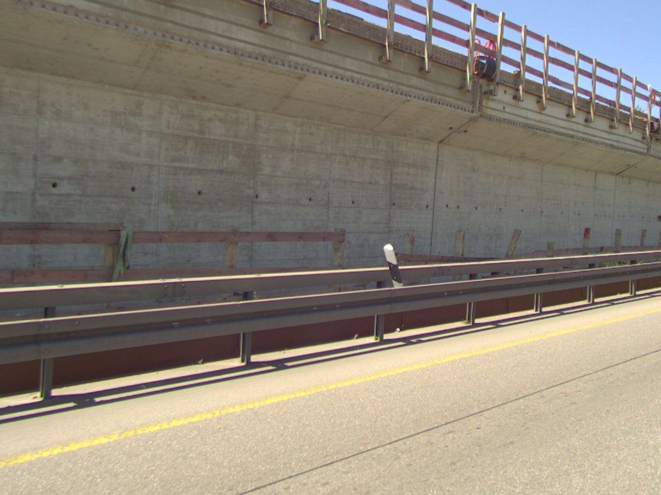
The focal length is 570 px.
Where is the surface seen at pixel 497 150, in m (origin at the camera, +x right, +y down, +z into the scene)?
(4.38, -2.45, 14.78)

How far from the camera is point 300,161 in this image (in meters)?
10.7

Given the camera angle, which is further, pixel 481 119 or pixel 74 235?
pixel 481 119

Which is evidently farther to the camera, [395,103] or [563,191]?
[563,191]

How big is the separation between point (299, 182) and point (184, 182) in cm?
232

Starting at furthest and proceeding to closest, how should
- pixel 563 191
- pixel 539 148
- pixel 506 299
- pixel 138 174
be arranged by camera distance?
1. pixel 563 191
2. pixel 539 148
3. pixel 506 299
4. pixel 138 174

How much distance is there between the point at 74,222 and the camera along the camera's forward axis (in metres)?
6.60

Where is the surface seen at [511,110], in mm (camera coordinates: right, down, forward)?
(4309, -3144, 13333)

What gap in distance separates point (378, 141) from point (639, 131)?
1107 centimetres

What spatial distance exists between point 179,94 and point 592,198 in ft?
47.8

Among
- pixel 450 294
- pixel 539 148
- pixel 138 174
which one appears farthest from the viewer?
pixel 539 148

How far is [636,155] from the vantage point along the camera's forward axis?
1855 cm

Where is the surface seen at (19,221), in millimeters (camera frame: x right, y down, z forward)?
(-3394, -276, 6239)

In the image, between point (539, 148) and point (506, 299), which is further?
point (539, 148)

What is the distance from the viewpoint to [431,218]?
1320 cm

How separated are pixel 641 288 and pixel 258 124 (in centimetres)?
1062

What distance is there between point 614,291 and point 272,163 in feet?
28.7

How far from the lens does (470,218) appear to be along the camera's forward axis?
14.2 metres

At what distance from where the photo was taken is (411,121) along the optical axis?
12.0m

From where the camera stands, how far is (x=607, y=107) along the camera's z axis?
1665 centimetres

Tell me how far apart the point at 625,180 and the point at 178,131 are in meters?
17.0

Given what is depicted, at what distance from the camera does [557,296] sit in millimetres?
11734

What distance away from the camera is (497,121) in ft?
43.0
